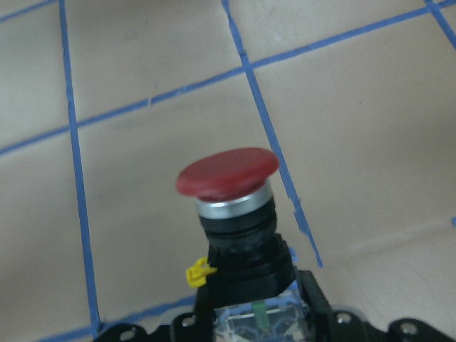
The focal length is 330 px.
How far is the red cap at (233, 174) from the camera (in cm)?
11.8
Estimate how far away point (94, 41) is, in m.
0.481
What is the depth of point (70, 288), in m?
0.367
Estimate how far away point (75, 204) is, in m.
0.400
